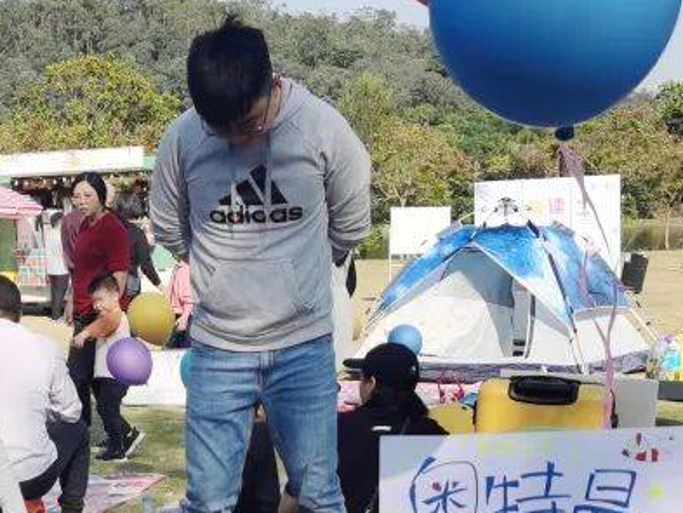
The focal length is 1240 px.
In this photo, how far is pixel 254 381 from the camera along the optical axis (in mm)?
4163

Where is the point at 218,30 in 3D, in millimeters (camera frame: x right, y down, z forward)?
(-397, -710, 4016)

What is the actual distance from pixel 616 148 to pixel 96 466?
33.5m

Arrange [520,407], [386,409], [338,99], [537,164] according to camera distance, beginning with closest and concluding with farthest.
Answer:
[520,407] < [386,409] < [537,164] < [338,99]

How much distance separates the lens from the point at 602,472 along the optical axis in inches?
100

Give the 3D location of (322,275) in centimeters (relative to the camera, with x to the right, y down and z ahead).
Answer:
(-7, 7, 423)

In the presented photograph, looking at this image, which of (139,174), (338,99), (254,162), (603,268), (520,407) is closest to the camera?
(520,407)

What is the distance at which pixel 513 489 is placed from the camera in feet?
8.46

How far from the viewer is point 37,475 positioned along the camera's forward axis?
4.76 metres

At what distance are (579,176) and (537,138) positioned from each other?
40.0m

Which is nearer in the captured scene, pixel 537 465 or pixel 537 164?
pixel 537 465

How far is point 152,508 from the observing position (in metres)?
6.27

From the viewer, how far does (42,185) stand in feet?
75.5

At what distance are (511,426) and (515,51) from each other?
0.98 m

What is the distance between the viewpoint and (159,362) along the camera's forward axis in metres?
10.8

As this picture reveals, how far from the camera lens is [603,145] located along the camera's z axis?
131 feet

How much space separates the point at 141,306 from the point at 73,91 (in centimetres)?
3823

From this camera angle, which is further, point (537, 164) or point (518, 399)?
point (537, 164)

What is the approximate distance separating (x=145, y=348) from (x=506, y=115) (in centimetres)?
493

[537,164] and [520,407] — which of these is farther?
[537,164]

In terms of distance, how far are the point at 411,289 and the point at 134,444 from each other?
4256 millimetres

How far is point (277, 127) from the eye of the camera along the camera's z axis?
4103 mm

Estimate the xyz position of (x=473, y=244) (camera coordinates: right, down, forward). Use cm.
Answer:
(120, -9, 1201)
